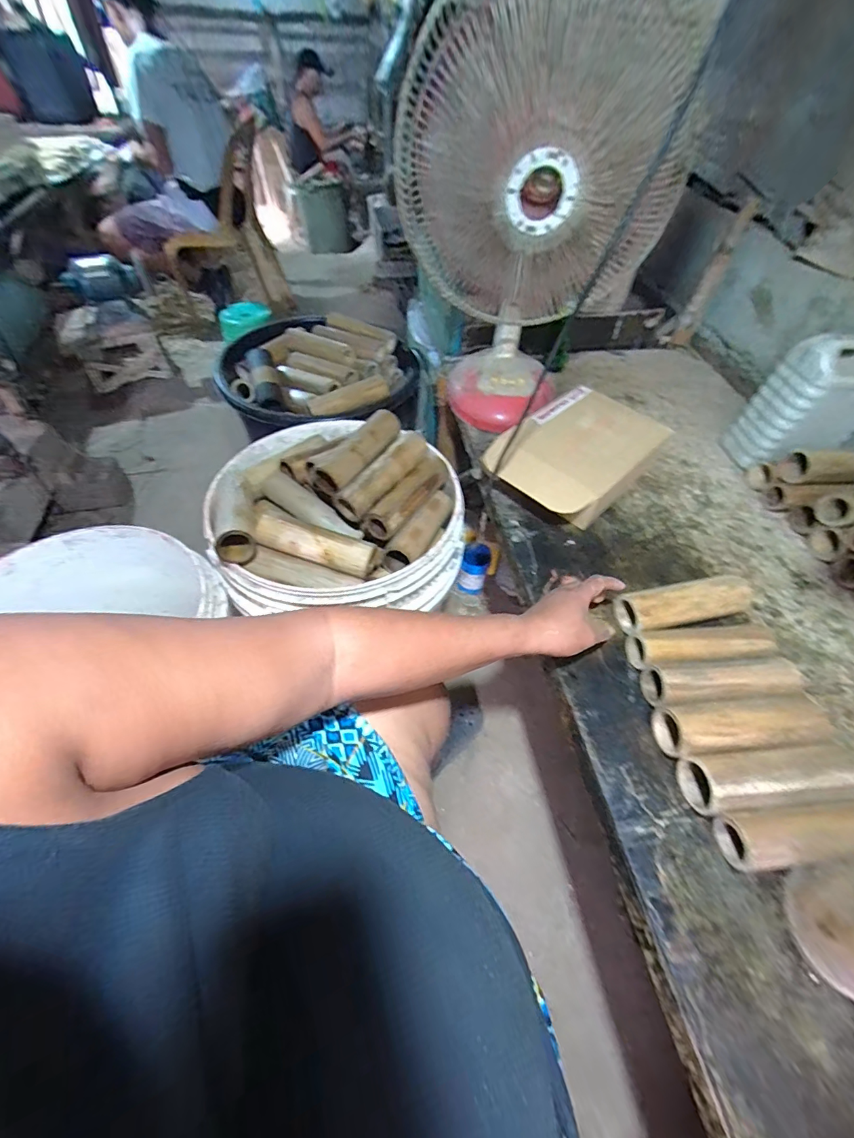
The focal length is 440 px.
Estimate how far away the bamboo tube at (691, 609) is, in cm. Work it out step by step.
Opposite edges: (614, 616), (751, 591)
Actual size ≈ 19.5 cm
Size in the image = √((751 - 614)² + (616 - 591)²) = 139 px
Distance from the camera = focal length · actual size / size in the image = 440 · 19.5 / 139 = 61.7 cm
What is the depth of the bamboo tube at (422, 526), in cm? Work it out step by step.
Opposite edges: (449, 497), (388, 569)
Actual size ≈ 15.1 cm
Size in the image = √((449 - 388)² + (569 - 497)²) = 94 px
Distance from the camera = focal length · actual size / size in the image = 440 · 15.1 / 94 = 70.7 cm
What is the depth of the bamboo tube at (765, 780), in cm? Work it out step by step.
Opposite edges: (680, 790), (853, 767)
Actual size ≈ 19.0 cm
Size in the image = √((853 - 680)² + (790 - 767)²) = 175 px
Distance from the camera = focal length · actual size / size in the image = 440 · 19.0 / 175 = 47.8 cm
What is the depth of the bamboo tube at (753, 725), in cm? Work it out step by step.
Opposite edges: (652, 735), (827, 716)
Actual size ≈ 20.5 cm
Size in the image = √((827 - 652)² + (735 - 716)²) = 176 px
Distance from the camera = focal length · actual size / size in the image = 440 · 20.5 / 176 = 51.2 cm
